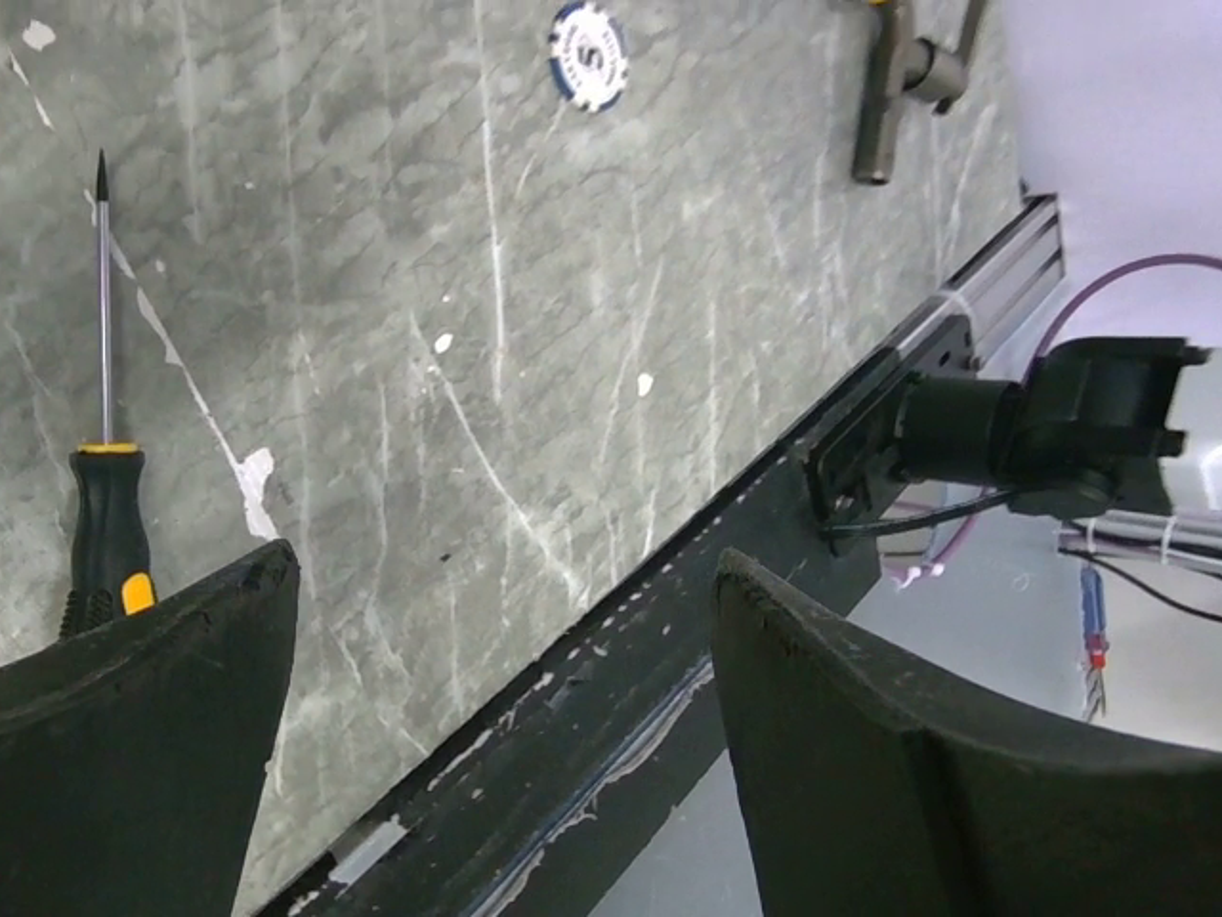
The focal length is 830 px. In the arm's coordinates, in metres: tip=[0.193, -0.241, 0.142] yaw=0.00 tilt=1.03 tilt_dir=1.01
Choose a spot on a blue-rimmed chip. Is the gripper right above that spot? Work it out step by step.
Blue-rimmed chip: at (589, 39)
Spot straight below the gripper: (229, 493)
Offset right in the image ≈ 0.138 m
Offset up in the image ≈ 0.168 m
Image right, in the arm's axes = (cos(yaw), sin(yaw)) = (cos(0.00), sin(0.00)) = (1.000, 0.000)
Image up, in the arm's axes = (-sin(yaw), cos(yaw)) = (0.000, 1.000)
Move = offset right · image right + offset up · image up = 0.138 · (1.000, 0.000) + 0.168 · (0.000, 1.000) = (0.138, 0.168) m
Goal = tip + move = (0.193, -0.241) + (0.138, 0.168) = (0.331, -0.073) m
Length of the move = √(0.138² + 0.168²) = 0.217 m
Lined up (within 0.02 m)? 0.217 ≥ 0.02, so no
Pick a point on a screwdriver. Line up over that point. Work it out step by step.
Screwdriver: at (109, 568)
Spot straight below the gripper: (229, 493)
Offset right in the image ≈ -0.038 m
Offset up in the image ≈ -0.015 m
Image right, in the arm's axes = (cos(yaw), sin(yaw)) = (cos(0.00), sin(0.00)) = (1.000, 0.000)
Image up, in the arm's axes = (-sin(yaw), cos(yaw)) = (0.000, 1.000)
Move = offset right · image right + offset up · image up = -0.038 · (1.000, 0.000) + (-0.015) · (0.000, 1.000) = (-0.038, -0.015) m
Goal = tip + move = (0.193, -0.241) + (-0.038, -0.015) = (0.155, -0.256) m
Length of the move = √((-0.038)² + (-0.015)²) = 0.041 m
Lined up before the move (within 0.02 m)? 0.041 ≥ 0.02, so no
